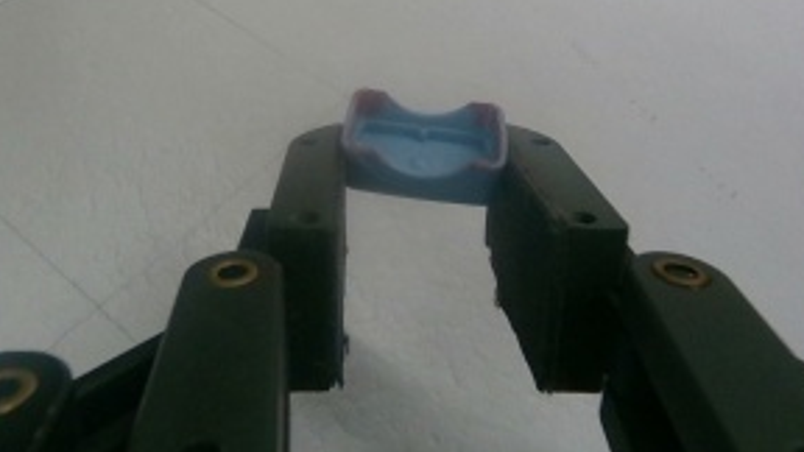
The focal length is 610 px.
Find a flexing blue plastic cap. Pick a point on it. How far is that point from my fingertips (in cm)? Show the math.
Where the fingertips would meet: at (412, 177), depth ≈ 11.2 cm
Flexing blue plastic cap: at (420, 154), depth ≈ 8.4 cm
Ahead = object depth - fingertip depth = 8.4 - 11.2 = -2.8 cm
Right of the fingertips ≈ -0.1 cm
Down from the fingertips ≈ -0.5 cm
Total distance = sqrt(ahead^2 + right^2 + down^2) = sqrt((-2.8)^2 + (-0.1)^2 + (-0.5)^2) = 2.8 cm
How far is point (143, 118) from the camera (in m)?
0.168
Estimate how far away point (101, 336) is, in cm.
12.8
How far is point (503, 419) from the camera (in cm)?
13.3
